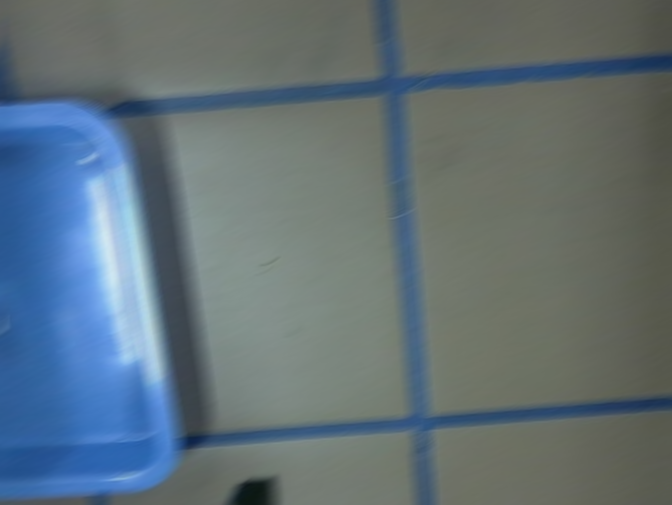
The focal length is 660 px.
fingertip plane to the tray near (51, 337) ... 29.7 cm
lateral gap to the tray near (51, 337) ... 27.2 cm to the left
